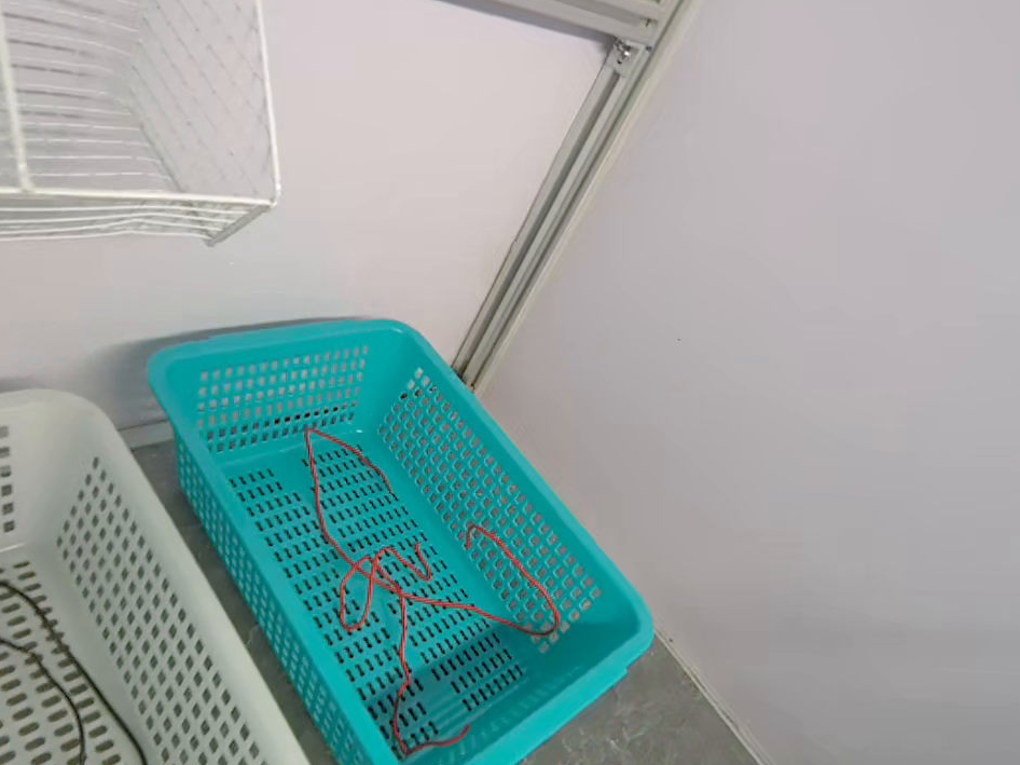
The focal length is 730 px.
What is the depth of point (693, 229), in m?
0.672
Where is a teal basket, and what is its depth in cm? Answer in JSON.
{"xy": [355, 380], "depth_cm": 67.9}
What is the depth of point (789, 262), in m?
0.620
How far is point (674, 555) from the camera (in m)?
0.743
